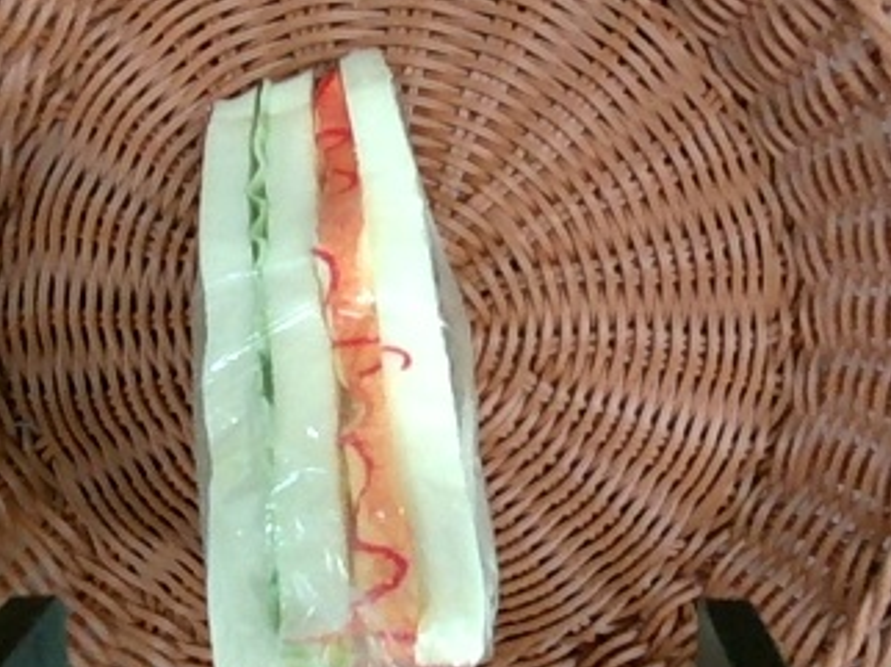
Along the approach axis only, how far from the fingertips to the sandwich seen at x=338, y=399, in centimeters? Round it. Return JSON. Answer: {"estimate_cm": 5}
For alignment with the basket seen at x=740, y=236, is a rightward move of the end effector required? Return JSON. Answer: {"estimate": true}
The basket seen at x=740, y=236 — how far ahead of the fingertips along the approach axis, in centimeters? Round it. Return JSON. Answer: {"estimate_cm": 13}
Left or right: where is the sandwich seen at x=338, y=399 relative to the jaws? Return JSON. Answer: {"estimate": "left"}
